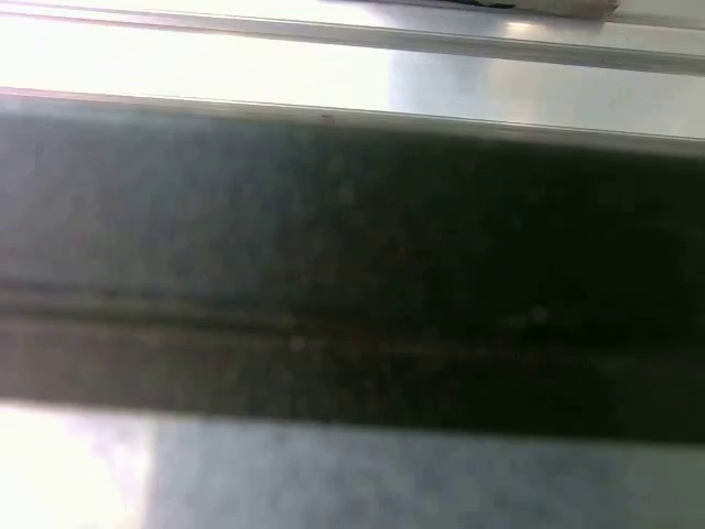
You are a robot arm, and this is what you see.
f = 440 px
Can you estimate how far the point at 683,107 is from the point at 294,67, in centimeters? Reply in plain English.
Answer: The distance from the point at 294,67 to the point at 683,107 is 17.9 centimeters.
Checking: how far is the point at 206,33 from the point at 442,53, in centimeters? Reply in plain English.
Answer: distance from the point at 206,33 to the point at 442,53 is roughly 10.8 centimeters
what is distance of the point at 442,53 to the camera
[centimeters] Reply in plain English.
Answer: The scene depth at the point at 442,53 is 20.0 centimeters.
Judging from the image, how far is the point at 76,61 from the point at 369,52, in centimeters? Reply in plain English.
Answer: Measured point to point, the point at 76,61 and the point at 369,52 are 13.1 centimeters apart.
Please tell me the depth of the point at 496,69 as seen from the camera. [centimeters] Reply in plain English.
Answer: In this image, the depth of the point at 496,69 is roughly 19.9 centimeters.
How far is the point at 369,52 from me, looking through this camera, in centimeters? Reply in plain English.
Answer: The point at 369,52 sits 19.9 centimeters from the camera.
